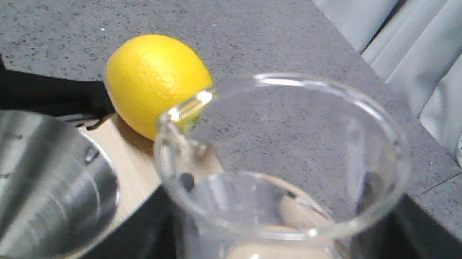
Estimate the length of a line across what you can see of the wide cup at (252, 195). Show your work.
Physical size ≈ 4.9 cm
Endpoints: (169, 195), (401, 195)
Apparent size = 401 - 169 = 232 px
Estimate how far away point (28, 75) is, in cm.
19.3
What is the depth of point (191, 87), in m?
0.301
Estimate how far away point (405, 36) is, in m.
0.602
